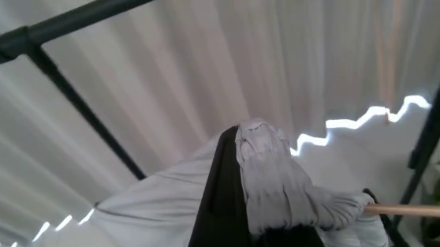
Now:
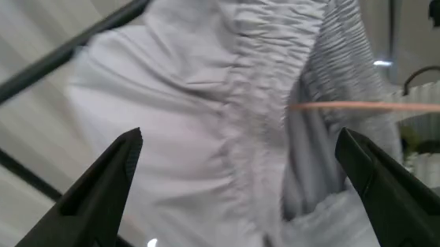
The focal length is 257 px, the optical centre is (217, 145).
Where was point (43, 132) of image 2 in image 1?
[102, 50]
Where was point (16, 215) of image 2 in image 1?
[63, 120]
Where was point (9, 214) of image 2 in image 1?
[58, 117]
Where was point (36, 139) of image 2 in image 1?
[95, 54]
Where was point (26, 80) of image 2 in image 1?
[105, 11]
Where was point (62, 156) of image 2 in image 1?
[114, 78]
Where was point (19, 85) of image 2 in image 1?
[96, 15]
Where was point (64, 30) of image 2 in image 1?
out of view
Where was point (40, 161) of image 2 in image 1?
[94, 77]
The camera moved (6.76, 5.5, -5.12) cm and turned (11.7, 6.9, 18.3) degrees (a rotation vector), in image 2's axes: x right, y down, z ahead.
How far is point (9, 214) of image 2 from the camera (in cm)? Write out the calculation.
In image 1: (58, 117)
Lens distortion: small
Corrected for the turn = (58, 117) rotated by (-11.7, -6.9, -18.3) degrees = (16, 231)
Shift in y = 231 - 214 = 17 px
Pixels from centre = 231 - 145 = 86 px
Depth = (focal length · move down - pixels from centre · move ahead) / shift = (257 · 5.5 - 86 · (-5.12)) / 17 = (1413.5 - (-440.32)) / 17 = 1853.82 / 17 = 109.0 cm
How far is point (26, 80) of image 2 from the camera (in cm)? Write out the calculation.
In image 1: (105, 11)
Lens distortion: small
Corrected for the turn = (105, 11) rotated by (-11.7, -6.9, -18.3) degrees = (46, 110)
Shift in y = 110 - 80 = 30 px
Pixels from centre = 110 - 145 = -35 px
Depth = (focal length · move down - pixels from centre · move ahead) / shift = (257 · 5.5 - (-35) · (-5.12)) / 30 = (1413.5 - 179.2) / 30 = 1234.3 / 30 = 41.1 cm
